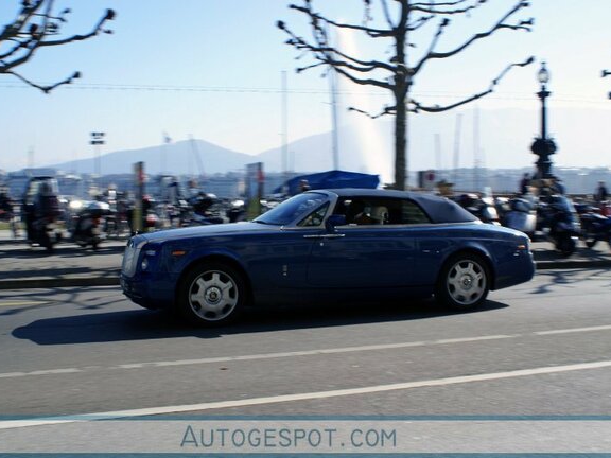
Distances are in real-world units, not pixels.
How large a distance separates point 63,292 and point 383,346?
242 inches

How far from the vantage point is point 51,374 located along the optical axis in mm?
6246

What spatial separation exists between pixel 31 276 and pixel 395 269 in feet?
22.0

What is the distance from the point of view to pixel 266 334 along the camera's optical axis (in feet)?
26.2

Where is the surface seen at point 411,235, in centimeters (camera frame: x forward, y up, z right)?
(907, -8, 127)

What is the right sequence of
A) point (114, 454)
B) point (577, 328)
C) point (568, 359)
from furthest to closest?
point (577, 328) > point (568, 359) > point (114, 454)

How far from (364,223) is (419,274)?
91cm

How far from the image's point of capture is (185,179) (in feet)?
107

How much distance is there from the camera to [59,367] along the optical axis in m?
6.50

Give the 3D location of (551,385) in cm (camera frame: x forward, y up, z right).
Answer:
(586, -121, 191)

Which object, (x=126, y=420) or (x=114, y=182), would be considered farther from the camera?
(x=114, y=182)

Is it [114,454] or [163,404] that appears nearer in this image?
[114,454]

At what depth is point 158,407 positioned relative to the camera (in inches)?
208

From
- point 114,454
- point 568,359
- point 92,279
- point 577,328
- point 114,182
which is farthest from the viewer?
point 114,182

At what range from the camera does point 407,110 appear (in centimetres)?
1786

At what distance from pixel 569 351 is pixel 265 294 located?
3240 mm

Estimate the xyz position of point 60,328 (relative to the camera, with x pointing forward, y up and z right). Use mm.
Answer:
(8406, -1101, -2713)

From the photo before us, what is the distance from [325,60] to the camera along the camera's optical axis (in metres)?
18.2

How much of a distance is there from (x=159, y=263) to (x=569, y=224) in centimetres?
1069

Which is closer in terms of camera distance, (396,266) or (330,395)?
(330,395)

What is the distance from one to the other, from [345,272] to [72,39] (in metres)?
8.38

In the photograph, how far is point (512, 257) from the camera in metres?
9.64

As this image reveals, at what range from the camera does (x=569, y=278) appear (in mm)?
13341
